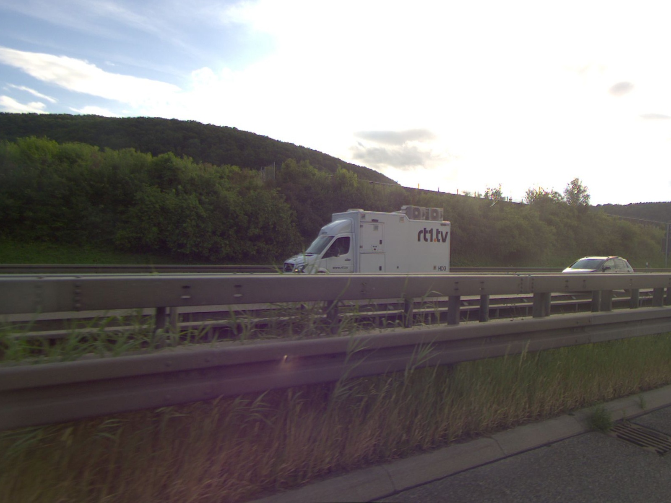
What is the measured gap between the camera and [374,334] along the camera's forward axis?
3.13m

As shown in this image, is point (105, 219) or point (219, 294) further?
point (105, 219)

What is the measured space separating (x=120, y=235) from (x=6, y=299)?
69.3ft

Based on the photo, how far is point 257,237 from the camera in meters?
24.5

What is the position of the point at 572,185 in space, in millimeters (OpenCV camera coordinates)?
(29861, -8015, 50252)

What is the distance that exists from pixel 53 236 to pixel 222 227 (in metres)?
7.93

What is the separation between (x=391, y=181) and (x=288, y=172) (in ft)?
36.1

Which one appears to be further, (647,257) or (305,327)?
(647,257)

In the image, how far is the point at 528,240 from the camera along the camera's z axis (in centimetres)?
3524

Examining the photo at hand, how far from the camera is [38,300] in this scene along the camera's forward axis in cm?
238

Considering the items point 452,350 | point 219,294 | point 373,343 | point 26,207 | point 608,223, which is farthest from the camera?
point 608,223

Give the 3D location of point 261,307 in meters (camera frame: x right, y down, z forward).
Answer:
(-0.61, 0.44, 3.46)

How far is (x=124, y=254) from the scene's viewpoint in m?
21.8

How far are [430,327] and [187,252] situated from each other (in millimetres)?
20796

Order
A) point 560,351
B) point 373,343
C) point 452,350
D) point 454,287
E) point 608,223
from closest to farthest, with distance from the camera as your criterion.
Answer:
point 373,343, point 452,350, point 454,287, point 560,351, point 608,223

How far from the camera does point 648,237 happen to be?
51.9 metres

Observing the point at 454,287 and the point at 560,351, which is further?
the point at 560,351

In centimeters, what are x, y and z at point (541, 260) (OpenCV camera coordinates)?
(1905, 79, 3705)

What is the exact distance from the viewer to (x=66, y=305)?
244 cm

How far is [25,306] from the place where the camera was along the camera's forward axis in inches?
93.8

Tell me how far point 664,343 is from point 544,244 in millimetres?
34220

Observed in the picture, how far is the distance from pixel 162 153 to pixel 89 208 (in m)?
5.37

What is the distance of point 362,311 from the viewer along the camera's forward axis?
351 cm
